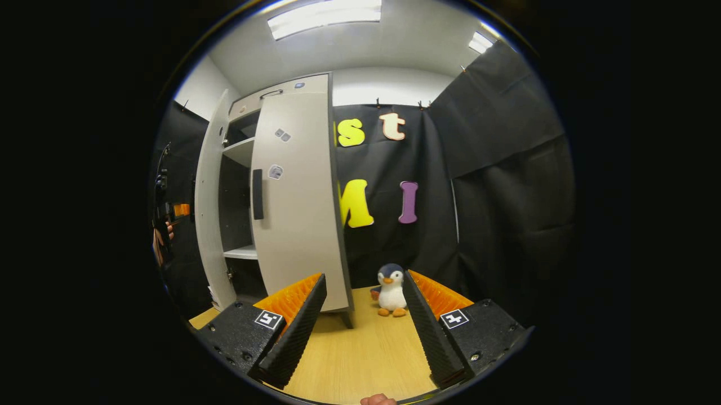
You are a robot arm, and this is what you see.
Operator: Is pixel (234,197) further back in the scene than pixel (270,279)? Write 1 for yes and 0 for no.
Robot: 1
Operator: Pixel (331,159) closer than 20 centimetres to the lens? Write 1 for yes and 0 for no.
Robot: 0
Operator: Is pixel (484,187) less than 150 centimetres from the camera? Write 1 for yes and 0 for no.
Robot: 1
